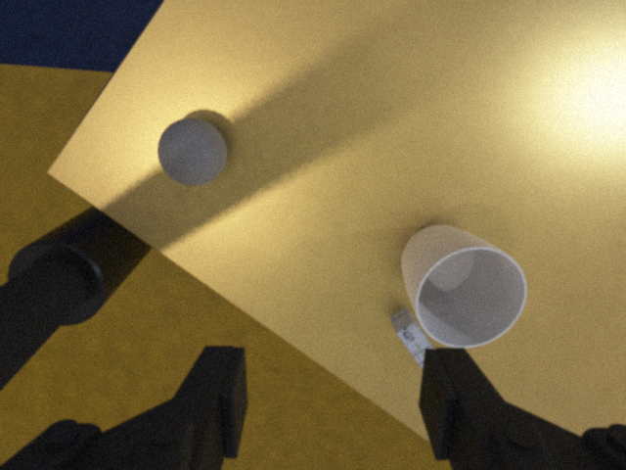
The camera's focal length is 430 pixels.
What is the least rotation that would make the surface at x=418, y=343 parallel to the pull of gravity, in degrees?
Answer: 90 deg.
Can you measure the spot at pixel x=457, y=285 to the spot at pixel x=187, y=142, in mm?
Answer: 297 millimetres.
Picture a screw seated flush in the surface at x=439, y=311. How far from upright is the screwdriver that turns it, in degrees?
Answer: 83 deg.
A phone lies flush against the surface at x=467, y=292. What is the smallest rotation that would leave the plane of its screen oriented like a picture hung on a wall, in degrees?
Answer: 9 deg.
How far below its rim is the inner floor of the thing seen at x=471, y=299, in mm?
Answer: 83 millimetres.
